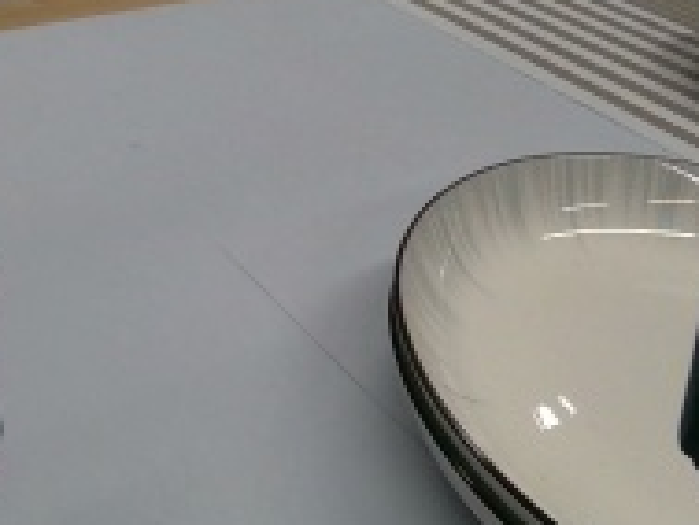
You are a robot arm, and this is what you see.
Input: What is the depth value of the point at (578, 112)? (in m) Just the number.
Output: 0.403
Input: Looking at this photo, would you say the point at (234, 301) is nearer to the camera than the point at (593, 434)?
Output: no
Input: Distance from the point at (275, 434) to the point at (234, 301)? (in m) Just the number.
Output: 0.057
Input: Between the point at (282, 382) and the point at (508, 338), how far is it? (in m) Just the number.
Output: 0.067
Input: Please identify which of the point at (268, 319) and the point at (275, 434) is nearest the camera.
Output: point at (275, 434)
